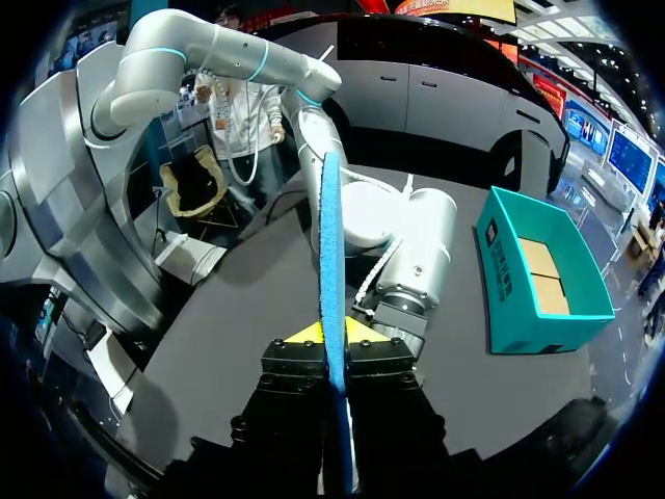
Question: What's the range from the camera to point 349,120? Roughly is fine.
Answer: About 2.24 m.

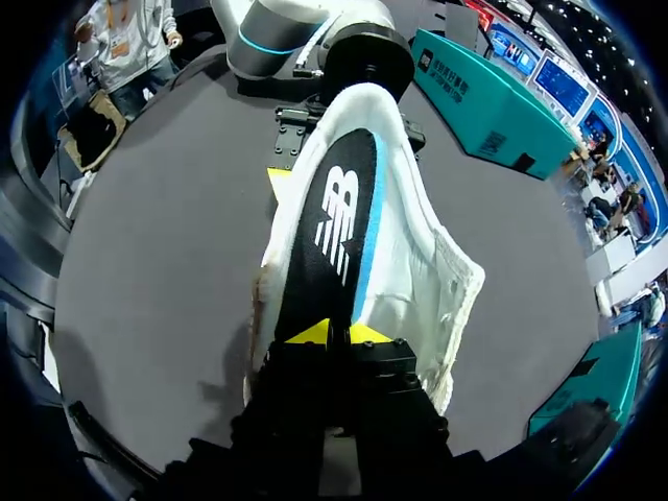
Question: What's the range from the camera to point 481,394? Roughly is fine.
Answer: About 0.14 m.

